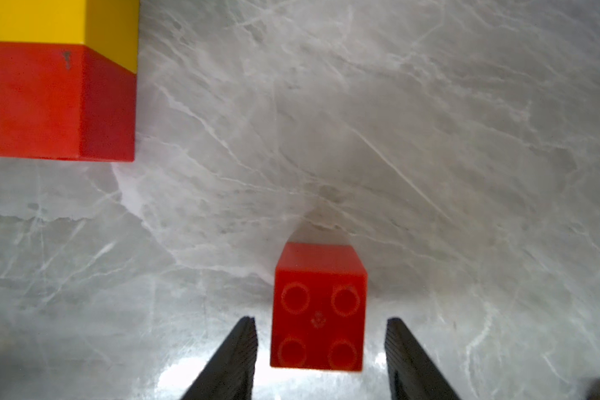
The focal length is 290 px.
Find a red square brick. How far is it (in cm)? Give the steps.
Location: (320, 277)
Edge pixels: (273, 304), (365, 309)
Size in pixels = sqrt((365 - 273)^2 + (309 - 304)^2) = 92 px
Actual size ≈ 3.1 cm
Distance from the camera = focal length * actual size / size in pixels = 290 * 3.1 / 92 = 9.8 cm
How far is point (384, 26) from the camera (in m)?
0.137
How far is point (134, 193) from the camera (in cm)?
13.2
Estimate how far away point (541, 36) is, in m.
0.139
